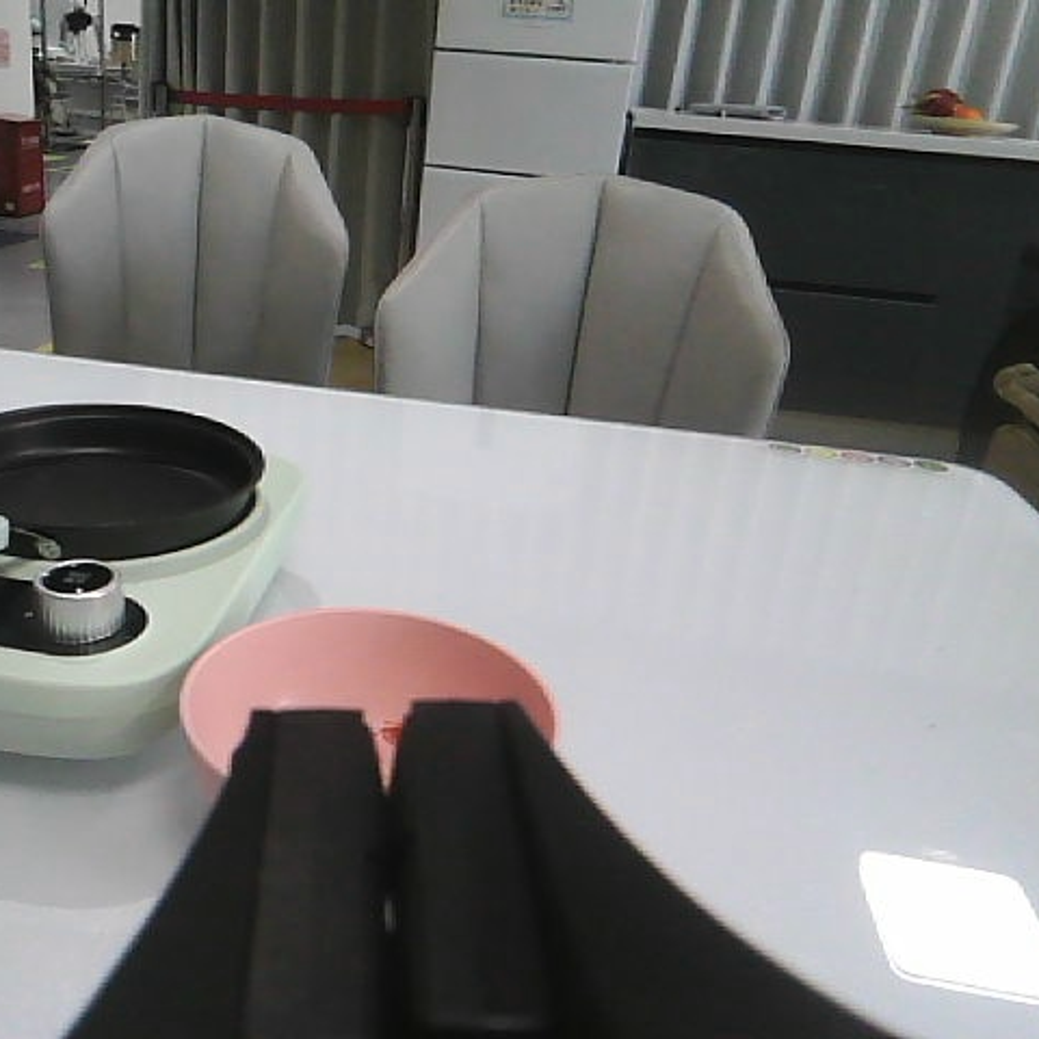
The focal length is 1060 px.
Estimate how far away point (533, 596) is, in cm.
58.2
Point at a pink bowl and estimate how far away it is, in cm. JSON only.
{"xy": [371, 661], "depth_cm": 42.7}
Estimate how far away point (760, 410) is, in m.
1.17
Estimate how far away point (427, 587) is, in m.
0.58
